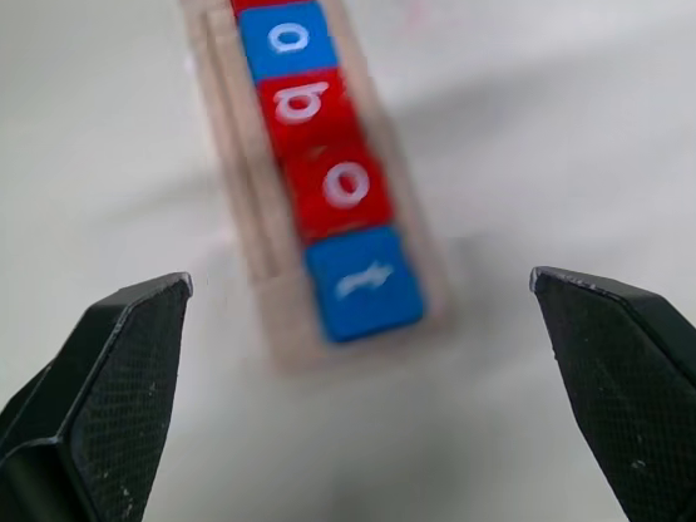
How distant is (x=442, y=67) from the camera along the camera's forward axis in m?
0.20

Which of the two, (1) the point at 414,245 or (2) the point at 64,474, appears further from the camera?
(1) the point at 414,245

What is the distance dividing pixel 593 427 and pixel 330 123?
0.13 m

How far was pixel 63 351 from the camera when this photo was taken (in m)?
0.06

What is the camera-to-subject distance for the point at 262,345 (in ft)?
0.52

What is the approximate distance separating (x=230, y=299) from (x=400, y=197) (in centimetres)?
6.9

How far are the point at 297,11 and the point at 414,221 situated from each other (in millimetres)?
94

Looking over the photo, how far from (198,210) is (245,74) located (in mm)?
55

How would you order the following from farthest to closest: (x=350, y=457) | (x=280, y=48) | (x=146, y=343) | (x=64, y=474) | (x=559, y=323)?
(x=280, y=48) > (x=350, y=457) > (x=559, y=323) > (x=146, y=343) > (x=64, y=474)

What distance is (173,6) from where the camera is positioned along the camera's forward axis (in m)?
0.19

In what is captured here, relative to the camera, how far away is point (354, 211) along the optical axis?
0.17m

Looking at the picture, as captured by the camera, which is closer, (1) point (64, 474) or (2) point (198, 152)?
(1) point (64, 474)

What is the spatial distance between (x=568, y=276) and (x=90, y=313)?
0.272 ft

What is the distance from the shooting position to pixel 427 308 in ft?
0.55

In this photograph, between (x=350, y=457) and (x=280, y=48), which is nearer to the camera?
(x=350, y=457)

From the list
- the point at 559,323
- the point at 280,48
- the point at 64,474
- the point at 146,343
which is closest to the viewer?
the point at 64,474

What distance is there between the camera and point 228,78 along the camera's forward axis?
184 millimetres

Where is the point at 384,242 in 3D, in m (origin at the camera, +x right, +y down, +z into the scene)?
(0.012, -0.006, 0.168)

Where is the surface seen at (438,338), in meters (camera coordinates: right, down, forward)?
(0.029, 0.025, 0.163)

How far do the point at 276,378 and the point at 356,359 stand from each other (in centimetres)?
2.6

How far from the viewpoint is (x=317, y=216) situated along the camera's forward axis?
168 millimetres

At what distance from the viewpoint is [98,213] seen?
0.553 ft

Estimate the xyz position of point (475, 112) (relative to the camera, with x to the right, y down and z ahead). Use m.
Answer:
(0.050, -0.059, 0.197)
